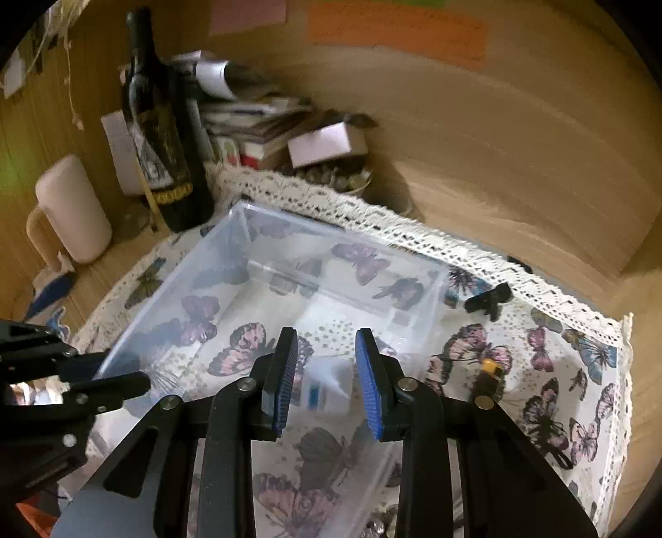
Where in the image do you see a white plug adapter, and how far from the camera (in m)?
(327, 387), 0.173 m

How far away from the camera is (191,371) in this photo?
0.569 feet

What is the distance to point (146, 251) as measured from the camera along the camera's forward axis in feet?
0.886

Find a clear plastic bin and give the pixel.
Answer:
(174,298)

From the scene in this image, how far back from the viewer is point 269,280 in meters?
0.232

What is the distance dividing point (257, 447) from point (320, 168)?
27.0 cm

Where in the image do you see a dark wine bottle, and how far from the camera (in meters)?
(161, 137), 0.194 meters

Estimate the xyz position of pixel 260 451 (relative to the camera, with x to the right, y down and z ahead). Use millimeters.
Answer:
(-43, 120, 141)

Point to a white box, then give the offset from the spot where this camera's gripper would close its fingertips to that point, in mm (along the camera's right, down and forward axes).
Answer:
(327, 143), offset (2, -173, 113)

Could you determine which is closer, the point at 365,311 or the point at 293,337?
the point at 293,337

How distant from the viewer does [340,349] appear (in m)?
0.192

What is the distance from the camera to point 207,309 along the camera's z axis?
0.199m

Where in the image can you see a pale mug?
(70,211)

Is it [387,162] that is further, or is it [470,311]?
[387,162]

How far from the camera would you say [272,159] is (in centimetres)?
26.5

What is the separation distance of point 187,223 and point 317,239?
0.639 feet

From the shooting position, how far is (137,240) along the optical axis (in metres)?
0.286

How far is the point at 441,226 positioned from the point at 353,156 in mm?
151

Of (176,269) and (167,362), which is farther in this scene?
(167,362)

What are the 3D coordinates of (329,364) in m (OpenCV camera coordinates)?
(0.004, 0.067, 0.184)

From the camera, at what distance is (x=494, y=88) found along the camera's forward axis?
0.166 m

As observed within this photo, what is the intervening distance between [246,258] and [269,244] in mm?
29
